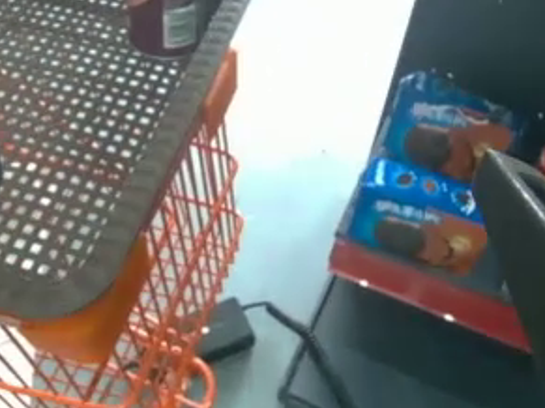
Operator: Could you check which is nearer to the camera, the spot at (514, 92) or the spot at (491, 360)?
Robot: the spot at (514, 92)
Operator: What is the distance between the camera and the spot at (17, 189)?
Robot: 378 mm
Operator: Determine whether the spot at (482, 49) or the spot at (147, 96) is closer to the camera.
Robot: the spot at (147, 96)
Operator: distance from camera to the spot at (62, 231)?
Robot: 362 mm
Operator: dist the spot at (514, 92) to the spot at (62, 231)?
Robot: 618 mm
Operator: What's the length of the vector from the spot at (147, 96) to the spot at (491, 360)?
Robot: 922 mm
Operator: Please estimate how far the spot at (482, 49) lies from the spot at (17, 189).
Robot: 610 mm
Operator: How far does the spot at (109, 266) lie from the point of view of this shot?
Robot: 277 mm
